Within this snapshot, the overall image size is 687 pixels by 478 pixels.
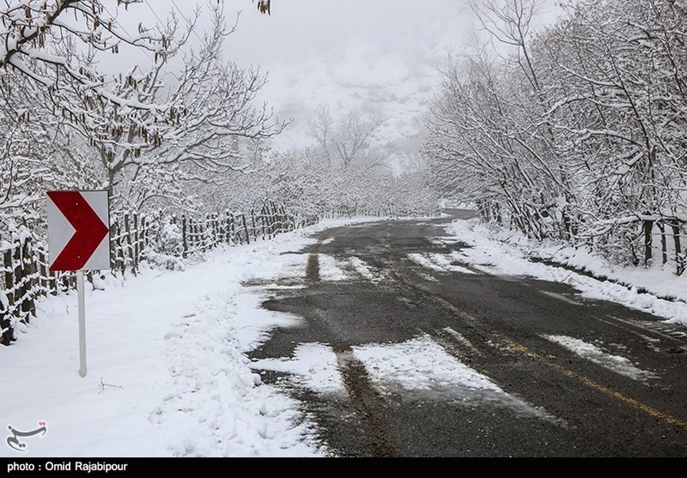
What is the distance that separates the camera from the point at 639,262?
12.4 metres

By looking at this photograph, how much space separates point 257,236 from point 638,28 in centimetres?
2008

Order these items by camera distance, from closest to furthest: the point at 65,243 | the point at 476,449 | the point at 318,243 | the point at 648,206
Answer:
the point at 476,449 → the point at 65,243 → the point at 648,206 → the point at 318,243

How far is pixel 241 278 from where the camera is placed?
13.2 m

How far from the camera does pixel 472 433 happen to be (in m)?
4.43

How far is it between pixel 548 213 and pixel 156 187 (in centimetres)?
1358

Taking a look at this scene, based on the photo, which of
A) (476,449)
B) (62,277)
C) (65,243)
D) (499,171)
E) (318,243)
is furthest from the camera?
(318,243)

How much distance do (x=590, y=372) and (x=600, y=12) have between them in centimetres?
1414

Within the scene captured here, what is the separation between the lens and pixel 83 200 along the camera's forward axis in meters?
5.54

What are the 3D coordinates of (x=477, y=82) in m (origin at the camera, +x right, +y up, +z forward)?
(5.20, 6.07, 20.12)

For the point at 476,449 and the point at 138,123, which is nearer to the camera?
the point at 476,449

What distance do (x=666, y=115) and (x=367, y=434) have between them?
36.3 feet

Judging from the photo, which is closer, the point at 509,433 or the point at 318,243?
the point at 509,433

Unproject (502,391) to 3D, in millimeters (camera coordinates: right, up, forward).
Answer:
(1650, -1582, 5398)

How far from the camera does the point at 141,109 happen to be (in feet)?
20.6

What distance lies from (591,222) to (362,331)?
26.3 ft

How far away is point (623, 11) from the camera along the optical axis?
13117 mm

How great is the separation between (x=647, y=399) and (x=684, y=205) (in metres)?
7.33

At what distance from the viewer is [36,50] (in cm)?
563

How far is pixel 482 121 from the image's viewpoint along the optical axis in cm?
1931

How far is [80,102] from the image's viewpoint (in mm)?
13211

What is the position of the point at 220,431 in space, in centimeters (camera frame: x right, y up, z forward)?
(-102, -159, 430)

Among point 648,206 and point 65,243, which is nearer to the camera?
point 65,243
